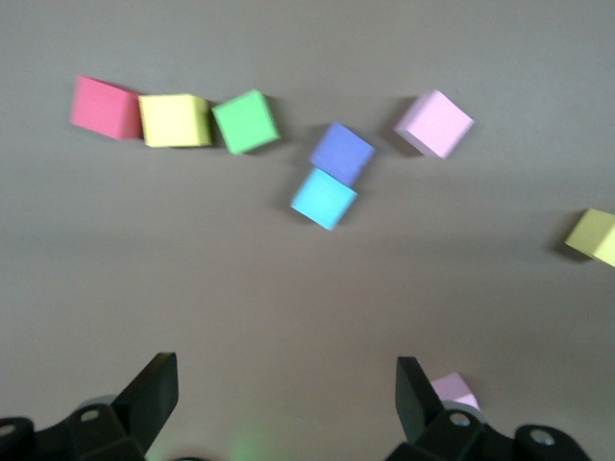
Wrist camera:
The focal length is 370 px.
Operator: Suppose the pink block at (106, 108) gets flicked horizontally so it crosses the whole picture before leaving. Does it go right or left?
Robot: right
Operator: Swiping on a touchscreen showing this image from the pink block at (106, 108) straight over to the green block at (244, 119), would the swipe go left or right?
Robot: right
